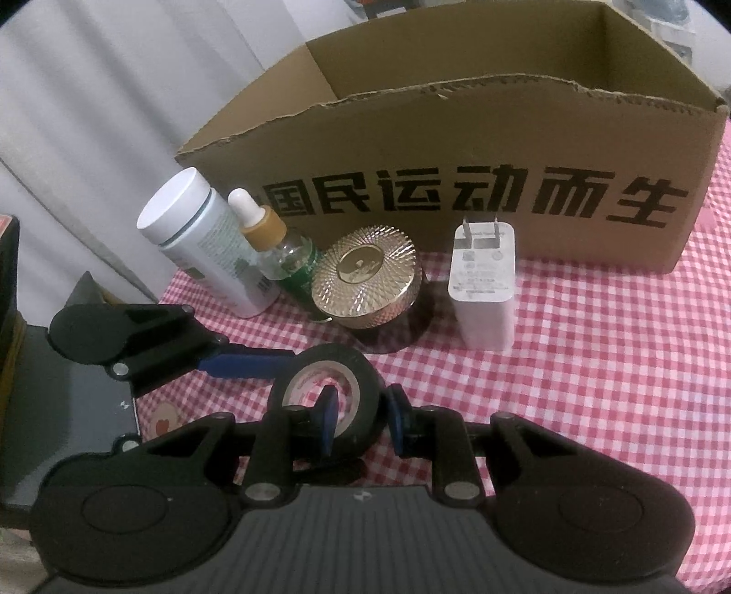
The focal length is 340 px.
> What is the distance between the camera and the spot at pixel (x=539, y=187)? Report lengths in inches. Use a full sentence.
The spot at pixel (x=539, y=187) has a depth from the camera of 5.2 inches.
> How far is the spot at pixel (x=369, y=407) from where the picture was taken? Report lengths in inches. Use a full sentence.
Seen from the camera, the spot at pixel (x=369, y=407) lies at a depth of 5.4 inches.
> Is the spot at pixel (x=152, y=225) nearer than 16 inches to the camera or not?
Yes
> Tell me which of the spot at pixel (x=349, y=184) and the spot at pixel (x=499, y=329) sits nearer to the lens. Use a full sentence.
For the spot at pixel (x=349, y=184) versus the spot at pixel (x=499, y=329), closer to the camera is the spot at pixel (x=499, y=329).
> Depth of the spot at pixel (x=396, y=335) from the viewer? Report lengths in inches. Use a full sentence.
The spot at pixel (x=396, y=335) appears at a camera distance of 6.8 inches.
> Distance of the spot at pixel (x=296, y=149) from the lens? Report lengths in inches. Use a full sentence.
In this image, the depth of the spot at pixel (x=296, y=149) is roughly 6.2 inches.
